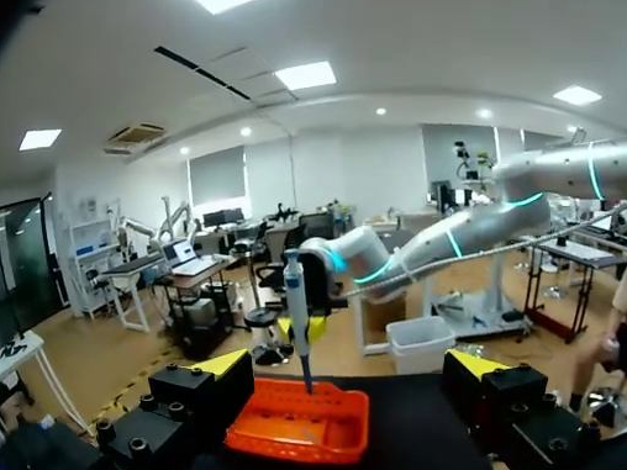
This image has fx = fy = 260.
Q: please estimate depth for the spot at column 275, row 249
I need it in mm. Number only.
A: 3828
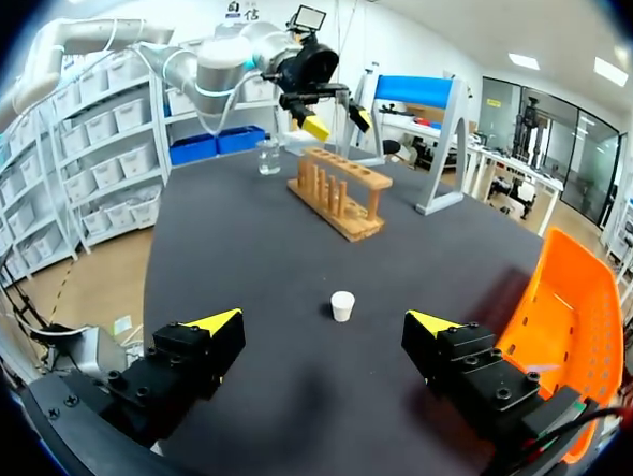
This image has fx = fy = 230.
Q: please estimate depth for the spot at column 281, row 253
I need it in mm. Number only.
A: 306
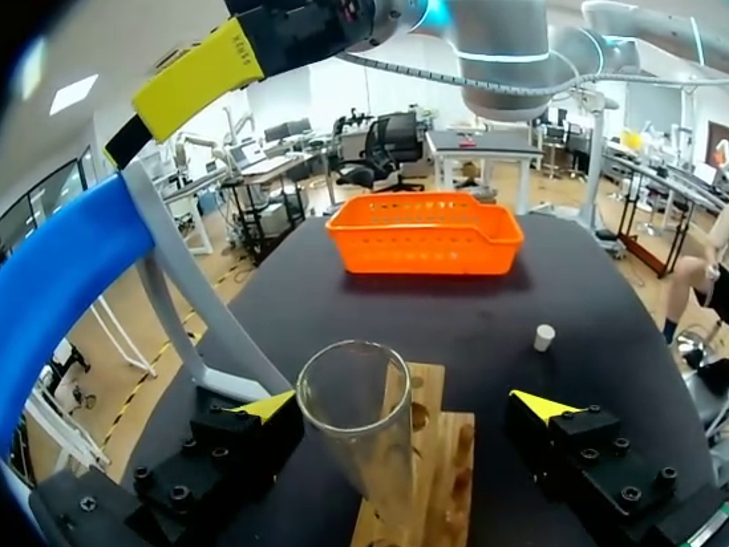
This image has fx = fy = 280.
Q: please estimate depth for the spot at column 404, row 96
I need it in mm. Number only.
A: 4269
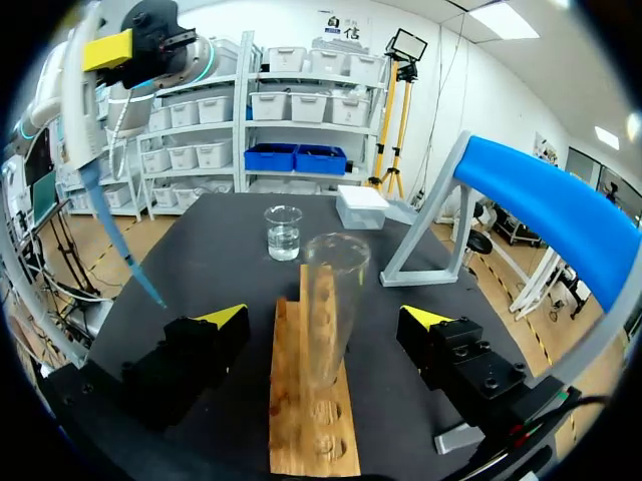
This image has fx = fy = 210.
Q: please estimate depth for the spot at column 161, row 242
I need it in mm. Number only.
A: 375
